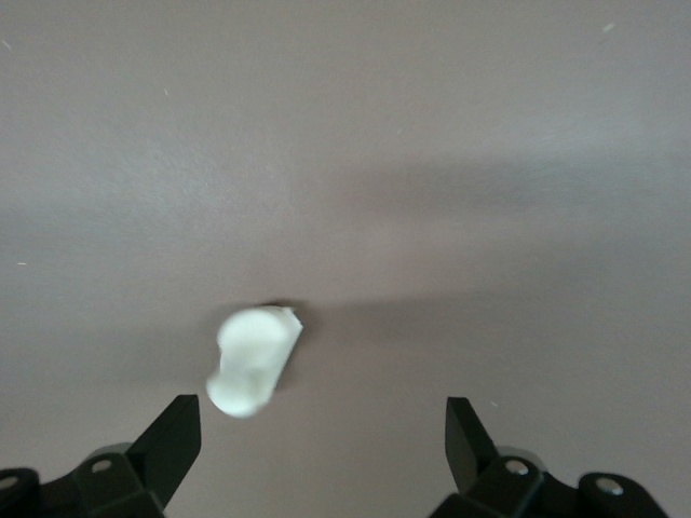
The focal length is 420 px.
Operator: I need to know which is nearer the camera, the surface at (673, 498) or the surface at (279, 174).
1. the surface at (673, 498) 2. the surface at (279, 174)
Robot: 2
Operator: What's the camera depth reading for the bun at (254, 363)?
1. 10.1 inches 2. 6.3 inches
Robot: 1
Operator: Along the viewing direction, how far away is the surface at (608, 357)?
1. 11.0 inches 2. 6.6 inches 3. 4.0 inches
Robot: 1
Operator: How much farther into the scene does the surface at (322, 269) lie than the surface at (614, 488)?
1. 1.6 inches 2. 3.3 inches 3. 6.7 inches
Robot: 3
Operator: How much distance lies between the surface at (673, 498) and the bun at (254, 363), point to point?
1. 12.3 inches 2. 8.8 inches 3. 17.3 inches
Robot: 1
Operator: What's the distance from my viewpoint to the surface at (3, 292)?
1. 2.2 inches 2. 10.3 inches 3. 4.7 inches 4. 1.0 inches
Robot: 2
